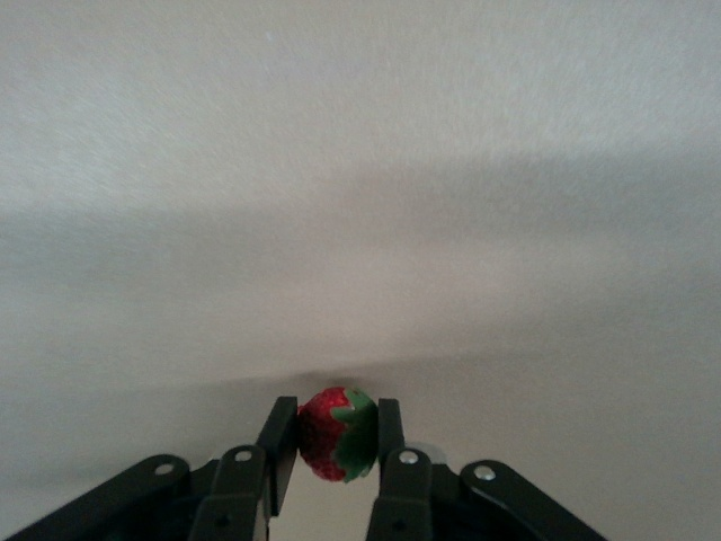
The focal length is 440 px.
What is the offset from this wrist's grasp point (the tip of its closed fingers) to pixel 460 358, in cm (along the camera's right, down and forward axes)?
(4.9, -2.8, 1.3)

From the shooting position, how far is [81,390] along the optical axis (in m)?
0.177

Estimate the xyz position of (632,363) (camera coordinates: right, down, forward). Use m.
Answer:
(0.111, 0.036, 0.179)

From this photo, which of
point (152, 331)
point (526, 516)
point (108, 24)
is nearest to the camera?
point (526, 516)

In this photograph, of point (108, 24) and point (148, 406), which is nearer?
point (108, 24)

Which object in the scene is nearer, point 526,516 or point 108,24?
point 526,516

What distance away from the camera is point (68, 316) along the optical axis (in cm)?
17.0

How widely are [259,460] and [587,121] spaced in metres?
0.157

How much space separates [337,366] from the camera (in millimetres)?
177

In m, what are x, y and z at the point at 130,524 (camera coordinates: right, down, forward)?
(-0.051, 0.054, 0.095)

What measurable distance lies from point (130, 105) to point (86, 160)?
0.086ft

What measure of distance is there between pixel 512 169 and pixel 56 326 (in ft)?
0.609

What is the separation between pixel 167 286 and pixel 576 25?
0.578ft

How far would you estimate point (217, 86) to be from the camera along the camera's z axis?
0.152 metres

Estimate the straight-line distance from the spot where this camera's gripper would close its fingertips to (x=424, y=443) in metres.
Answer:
0.043

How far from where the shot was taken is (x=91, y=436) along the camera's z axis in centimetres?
18.2

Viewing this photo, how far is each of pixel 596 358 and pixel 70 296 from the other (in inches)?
8.32

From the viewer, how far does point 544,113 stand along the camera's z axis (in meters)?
0.156

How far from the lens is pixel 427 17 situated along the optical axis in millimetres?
149

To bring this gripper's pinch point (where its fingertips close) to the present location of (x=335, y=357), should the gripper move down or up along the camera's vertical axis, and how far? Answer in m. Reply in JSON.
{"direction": "up", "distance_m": 0.029}

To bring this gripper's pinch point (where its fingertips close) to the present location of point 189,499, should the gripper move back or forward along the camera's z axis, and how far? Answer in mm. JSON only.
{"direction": "back", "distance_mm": 58}

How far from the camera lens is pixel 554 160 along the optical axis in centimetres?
16.0

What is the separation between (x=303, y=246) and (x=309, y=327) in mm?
32

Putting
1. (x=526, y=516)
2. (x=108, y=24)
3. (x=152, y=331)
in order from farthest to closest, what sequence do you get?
1. (x=152, y=331)
2. (x=108, y=24)
3. (x=526, y=516)

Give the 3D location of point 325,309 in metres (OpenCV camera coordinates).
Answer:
(-0.015, 0.013, 0.171)

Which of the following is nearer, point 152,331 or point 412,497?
point 412,497

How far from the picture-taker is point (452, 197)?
162mm
